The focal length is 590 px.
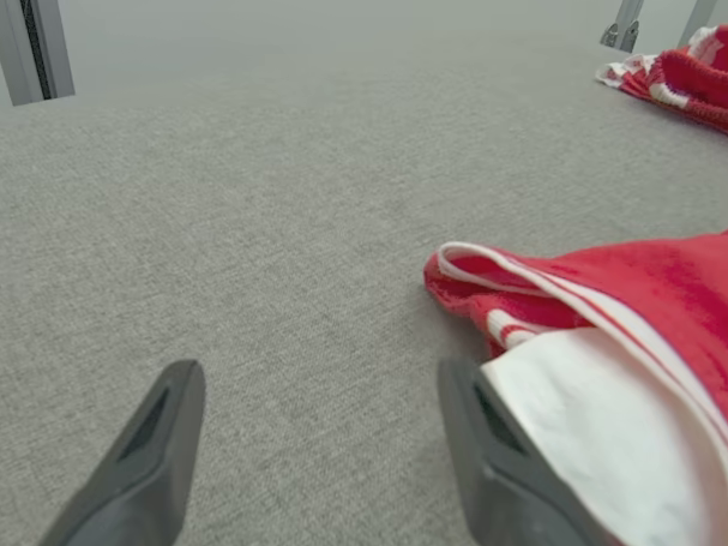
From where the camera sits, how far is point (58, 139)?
263mm

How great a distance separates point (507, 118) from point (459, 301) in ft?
0.61

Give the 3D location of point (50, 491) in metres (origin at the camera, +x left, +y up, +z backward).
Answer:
(0.072, -0.050, -0.127)

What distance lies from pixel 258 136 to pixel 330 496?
19.3cm

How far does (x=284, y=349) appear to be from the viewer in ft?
0.56

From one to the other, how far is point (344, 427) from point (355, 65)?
29.2cm

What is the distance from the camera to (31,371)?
0.15 metres

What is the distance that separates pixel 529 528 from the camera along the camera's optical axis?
7.0 centimetres

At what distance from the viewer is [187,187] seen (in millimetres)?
237

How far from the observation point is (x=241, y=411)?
15.1 centimetres

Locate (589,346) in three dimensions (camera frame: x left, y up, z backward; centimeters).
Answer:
(-5.4, -1.8, -14.2)

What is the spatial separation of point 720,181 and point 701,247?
147 millimetres

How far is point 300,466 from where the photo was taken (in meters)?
0.14

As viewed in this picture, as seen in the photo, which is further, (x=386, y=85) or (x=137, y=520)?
(x=386, y=85)

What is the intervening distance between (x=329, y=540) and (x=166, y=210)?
14.3 centimetres

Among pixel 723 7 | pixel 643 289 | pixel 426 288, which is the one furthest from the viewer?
pixel 723 7

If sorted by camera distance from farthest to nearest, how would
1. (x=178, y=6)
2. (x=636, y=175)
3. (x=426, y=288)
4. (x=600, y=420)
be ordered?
(x=178, y=6), (x=636, y=175), (x=426, y=288), (x=600, y=420)

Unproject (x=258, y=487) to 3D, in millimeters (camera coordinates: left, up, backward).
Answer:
(25, -51, -135)

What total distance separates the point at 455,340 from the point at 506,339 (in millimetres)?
32

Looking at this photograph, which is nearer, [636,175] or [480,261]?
[480,261]

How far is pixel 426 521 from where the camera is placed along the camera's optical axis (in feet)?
0.44

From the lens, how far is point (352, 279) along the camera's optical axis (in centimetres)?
20.0

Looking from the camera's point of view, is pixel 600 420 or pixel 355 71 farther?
pixel 355 71
